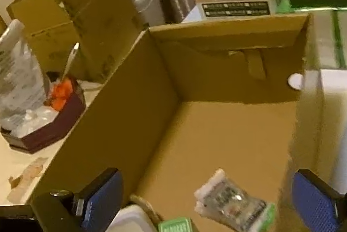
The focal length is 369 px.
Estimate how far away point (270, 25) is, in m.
0.40
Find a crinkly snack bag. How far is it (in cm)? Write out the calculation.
Pixel: (236, 206)
Endpoints: (223, 225), (246, 191)
Size in the image = √((246 - 223)² + (225 - 191)²) = 41 px
Physical size ≈ 4.1 cm
Depth = focal length × physical size / size in the image = 369 × 4.1 / 41 = 36.9 cm
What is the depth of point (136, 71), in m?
0.44
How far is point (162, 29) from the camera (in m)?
0.46
